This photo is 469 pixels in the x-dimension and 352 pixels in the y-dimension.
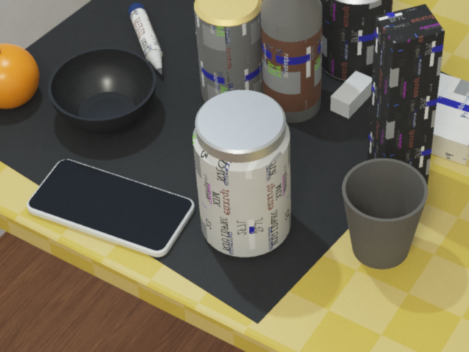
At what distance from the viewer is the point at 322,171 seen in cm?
114.3

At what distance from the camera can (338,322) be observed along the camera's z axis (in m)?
1.020

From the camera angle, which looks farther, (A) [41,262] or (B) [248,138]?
(A) [41,262]

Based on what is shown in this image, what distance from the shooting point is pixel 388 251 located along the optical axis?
3.386 feet

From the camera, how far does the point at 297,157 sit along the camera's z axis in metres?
1.157

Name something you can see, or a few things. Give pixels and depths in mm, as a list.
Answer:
- cup (383,199): 1069 mm
- box (405,86): 1011 mm

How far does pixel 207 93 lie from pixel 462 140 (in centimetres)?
26.0

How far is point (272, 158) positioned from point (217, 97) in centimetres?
7.6

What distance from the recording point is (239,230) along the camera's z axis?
40.93 inches

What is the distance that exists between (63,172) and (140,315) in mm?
695

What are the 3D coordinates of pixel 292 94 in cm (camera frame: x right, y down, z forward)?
(5.8, -8.1, 116.1)

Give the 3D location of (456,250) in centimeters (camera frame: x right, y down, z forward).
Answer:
(20.2, 6.8, 106.9)

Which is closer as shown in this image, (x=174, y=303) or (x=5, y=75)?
(x=174, y=303)

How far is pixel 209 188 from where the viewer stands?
3.333 ft

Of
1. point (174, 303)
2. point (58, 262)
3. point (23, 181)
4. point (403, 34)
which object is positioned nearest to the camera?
point (403, 34)

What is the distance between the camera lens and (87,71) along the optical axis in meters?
1.222

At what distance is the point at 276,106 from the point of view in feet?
3.300

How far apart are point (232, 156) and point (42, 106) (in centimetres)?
32.1
